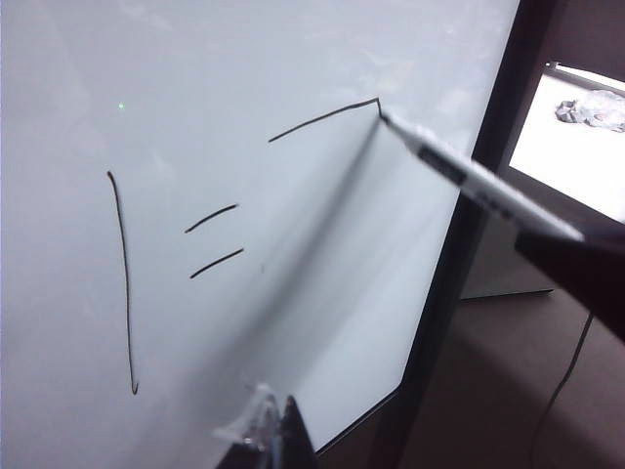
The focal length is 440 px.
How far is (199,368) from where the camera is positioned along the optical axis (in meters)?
0.26

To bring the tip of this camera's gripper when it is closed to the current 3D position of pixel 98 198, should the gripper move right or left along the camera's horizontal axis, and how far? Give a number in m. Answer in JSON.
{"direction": "left", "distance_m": 0.075}

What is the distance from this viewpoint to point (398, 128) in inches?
10.48

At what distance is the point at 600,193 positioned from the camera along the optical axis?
78.1 cm

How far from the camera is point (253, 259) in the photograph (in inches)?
9.53

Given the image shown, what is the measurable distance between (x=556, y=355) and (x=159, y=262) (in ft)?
5.11

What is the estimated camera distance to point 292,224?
0.817 ft

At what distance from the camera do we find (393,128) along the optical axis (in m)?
0.26

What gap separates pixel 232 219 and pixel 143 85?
3.02 inches

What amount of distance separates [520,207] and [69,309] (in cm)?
21.3

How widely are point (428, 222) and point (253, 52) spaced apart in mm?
225

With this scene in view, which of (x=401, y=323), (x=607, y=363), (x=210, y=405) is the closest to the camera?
(x=210, y=405)

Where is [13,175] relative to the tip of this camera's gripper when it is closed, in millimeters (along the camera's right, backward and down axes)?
(-92, -51, -58)

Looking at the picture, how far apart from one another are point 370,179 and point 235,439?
0.703ft

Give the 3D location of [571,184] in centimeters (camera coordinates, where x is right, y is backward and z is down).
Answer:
(45.2, -80.3, -9.3)

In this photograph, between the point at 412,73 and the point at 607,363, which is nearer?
the point at 412,73

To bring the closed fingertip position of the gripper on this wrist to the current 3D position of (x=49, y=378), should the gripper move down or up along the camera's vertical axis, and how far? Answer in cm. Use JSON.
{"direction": "down", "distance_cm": 2.5}

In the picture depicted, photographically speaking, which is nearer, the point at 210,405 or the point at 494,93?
the point at 210,405

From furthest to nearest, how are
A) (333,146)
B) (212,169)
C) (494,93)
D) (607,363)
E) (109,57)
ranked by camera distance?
(607,363) > (494,93) > (333,146) > (212,169) > (109,57)

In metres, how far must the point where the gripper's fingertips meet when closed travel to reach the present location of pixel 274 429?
0.004

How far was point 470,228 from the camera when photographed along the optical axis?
1.293ft

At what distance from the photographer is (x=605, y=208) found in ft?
2.43

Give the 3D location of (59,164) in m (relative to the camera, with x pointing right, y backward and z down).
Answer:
(-0.090, -0.154, -0.024)

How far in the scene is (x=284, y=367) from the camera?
325mm

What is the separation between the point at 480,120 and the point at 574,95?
1078 mm

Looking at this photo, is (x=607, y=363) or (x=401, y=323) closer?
(x=401, y=323)

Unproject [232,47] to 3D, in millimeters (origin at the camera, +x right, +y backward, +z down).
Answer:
(-34, -174, -74)
